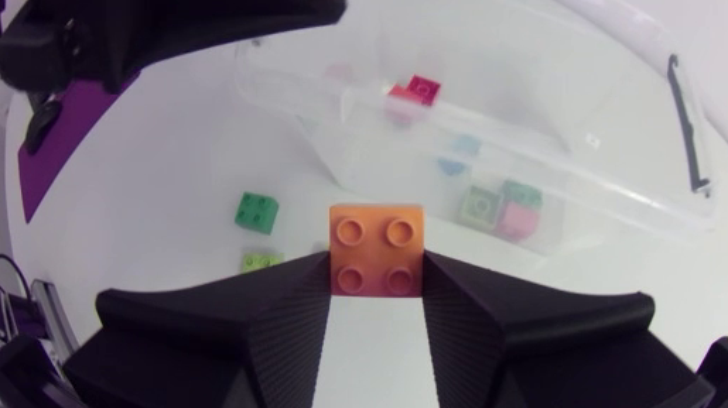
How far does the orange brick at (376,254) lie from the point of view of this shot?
Approx. 10.1 cm.
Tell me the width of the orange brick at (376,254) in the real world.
Approx. 3.0 cm.
